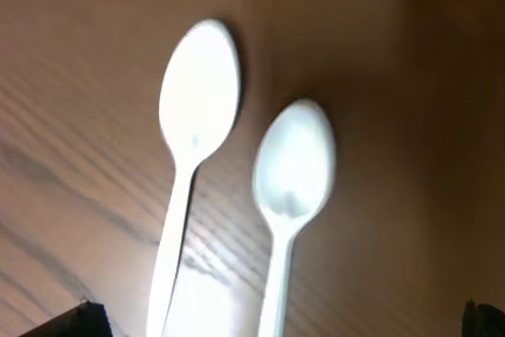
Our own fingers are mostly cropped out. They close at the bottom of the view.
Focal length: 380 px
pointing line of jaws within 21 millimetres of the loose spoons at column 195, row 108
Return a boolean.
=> False
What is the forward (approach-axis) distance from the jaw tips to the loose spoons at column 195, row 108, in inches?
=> 4.5 inches.
